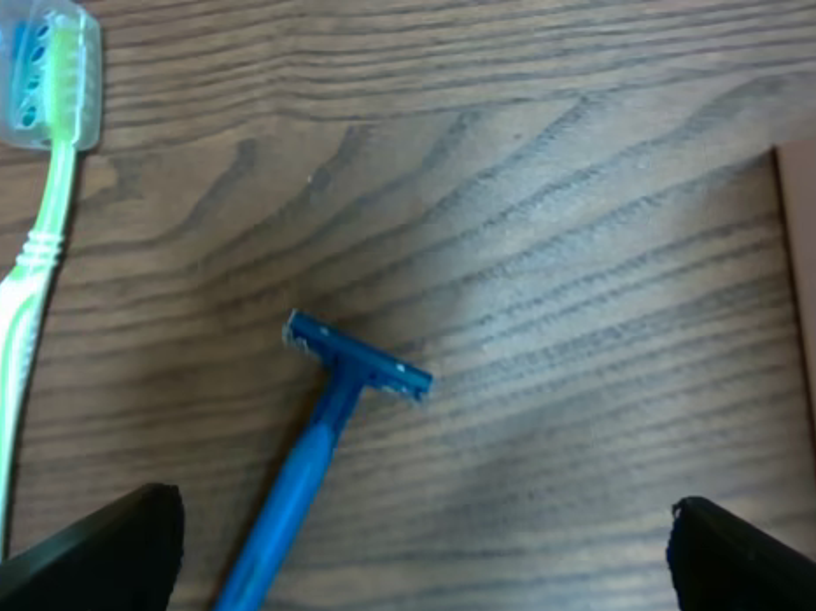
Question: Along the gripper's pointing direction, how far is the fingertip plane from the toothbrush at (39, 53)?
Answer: 89 millimetres.

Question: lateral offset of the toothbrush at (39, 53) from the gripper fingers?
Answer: Left by 99 millimetres.

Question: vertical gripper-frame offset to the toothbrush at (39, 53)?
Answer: Up by 70 millimetres.

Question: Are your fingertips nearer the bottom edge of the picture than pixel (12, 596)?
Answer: No.

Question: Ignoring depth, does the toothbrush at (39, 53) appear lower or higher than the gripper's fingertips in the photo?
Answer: Higher.

